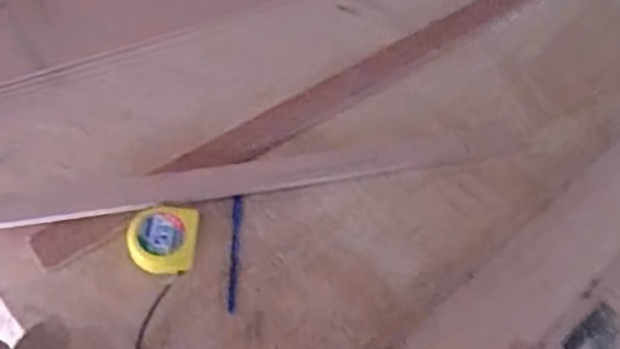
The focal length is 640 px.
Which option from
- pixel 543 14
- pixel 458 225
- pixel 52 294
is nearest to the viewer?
pixel 52 294

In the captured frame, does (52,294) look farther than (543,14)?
No

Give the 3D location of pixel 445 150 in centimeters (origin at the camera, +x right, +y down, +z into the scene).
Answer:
(15.7, -2.8, 73.9)

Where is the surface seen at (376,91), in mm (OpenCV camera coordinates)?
(82, -101, 778)

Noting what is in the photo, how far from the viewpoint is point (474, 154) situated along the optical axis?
2.420ft

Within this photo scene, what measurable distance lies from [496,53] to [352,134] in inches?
9.47

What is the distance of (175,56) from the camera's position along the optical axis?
777 millimetres

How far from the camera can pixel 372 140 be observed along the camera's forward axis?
74.2cm

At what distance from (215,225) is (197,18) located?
28.7 centimetres

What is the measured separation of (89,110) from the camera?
2.422 feet

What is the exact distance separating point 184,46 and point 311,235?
11.39 inches

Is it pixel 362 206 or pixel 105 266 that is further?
pixel 362 206

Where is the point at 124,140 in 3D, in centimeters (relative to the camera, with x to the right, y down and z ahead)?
(-20.8, -3.8, 72.0)

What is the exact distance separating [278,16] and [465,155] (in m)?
0.295

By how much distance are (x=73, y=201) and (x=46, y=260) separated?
65 mm

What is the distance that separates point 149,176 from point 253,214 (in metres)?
0.119

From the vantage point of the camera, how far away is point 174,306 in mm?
630

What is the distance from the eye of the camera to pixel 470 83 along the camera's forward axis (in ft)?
2.612

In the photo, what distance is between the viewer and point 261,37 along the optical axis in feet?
2.616

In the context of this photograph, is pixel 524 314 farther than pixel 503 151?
No

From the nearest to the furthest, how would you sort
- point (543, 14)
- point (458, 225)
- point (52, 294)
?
1. point (52, 294)
2. point (458, 225)
3. point (543, 14)

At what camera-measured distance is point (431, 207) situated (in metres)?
0.701

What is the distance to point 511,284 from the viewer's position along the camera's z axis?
64.1 centimetres
